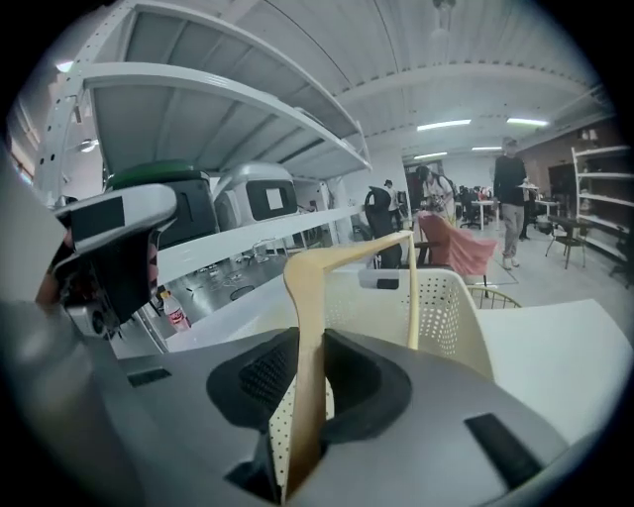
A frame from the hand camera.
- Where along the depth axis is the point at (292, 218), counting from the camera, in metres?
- approximately 0.406 metres
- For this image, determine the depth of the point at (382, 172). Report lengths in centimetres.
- approximately 412.3 centimetres
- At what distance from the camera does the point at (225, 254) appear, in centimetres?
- approximately 25.1 centimetres
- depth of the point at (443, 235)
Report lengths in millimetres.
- approximately 1066 millimetres
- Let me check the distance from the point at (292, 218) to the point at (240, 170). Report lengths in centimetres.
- approximately 28.3 centimetres
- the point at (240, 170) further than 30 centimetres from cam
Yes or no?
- yes
